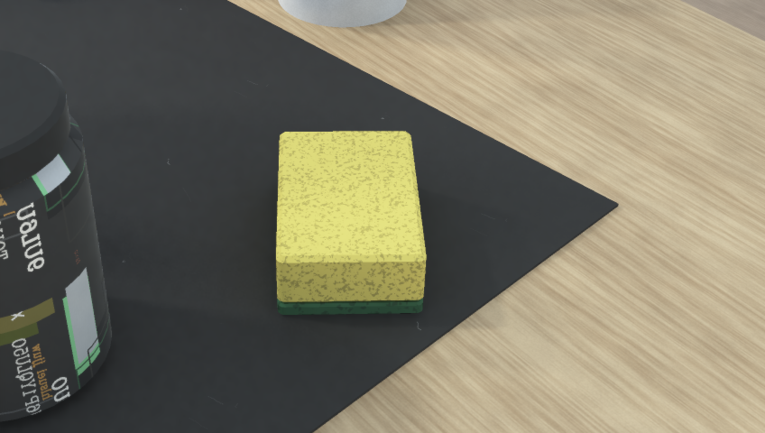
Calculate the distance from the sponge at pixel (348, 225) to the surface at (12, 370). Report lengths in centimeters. ~14.1 cm.
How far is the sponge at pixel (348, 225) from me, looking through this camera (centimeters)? ~47.1 cm.
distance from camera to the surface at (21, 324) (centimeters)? ~39.4 cm.
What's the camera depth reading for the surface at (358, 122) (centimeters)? ~58.5 cm.
